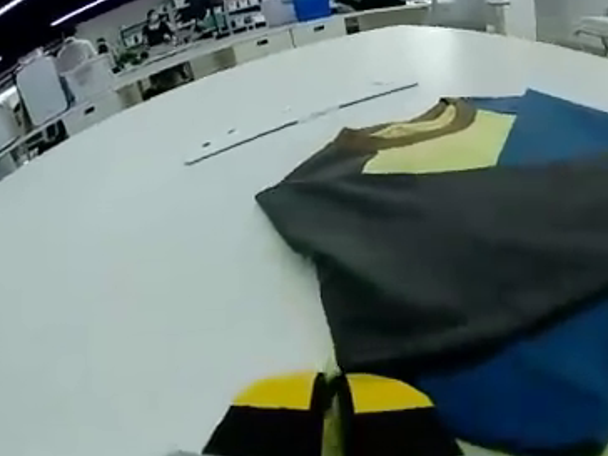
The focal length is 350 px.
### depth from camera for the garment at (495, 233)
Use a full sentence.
Judging by eye, the garment at (495, 233) is 15.7 cm from the camera.

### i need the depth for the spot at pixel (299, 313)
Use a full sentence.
The estimated depth of the spot at pixel (299, 313) from the camera is 15.7 cm.

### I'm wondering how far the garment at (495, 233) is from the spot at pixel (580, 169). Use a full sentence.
The straight-line distance between the spot at pixel (580, 169) and the garment at (495, 233) is 10.0 cm.

